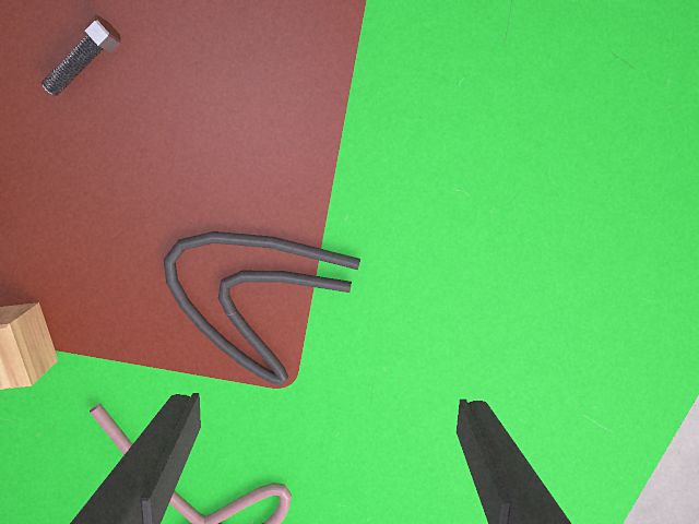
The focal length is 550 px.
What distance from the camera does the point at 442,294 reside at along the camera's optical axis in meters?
0.270

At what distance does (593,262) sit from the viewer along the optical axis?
26.3 cm

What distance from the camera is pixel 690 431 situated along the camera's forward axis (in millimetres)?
1192

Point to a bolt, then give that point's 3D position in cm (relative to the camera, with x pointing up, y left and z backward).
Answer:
(82, 54), at (8.6, 11.0, -22.7)

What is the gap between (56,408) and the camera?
11.61 inches

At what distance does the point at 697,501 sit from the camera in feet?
4.104

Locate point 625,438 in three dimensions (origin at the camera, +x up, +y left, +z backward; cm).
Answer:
(-9.4, -14.7, -29.5)

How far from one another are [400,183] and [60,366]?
19.8 cm

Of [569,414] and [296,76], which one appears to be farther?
[569,414]

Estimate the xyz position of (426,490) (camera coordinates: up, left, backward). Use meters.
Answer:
(-0.128, -0.043, -0.308)

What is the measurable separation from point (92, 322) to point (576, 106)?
0.251 meters

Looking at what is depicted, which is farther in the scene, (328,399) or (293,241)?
(328,399)

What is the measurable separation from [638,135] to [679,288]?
7.9cm

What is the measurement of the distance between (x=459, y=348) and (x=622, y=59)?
15.0 centimetres

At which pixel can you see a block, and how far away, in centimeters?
[24, 345], 25.9 centimeters

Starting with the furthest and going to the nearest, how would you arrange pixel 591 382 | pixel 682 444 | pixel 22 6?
pixel 682 444 > pixel 591 382 > pixel 22 6

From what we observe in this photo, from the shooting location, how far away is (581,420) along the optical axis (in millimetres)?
292

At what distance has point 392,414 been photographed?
0.959ft

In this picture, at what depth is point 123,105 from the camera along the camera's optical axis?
243 millimetres
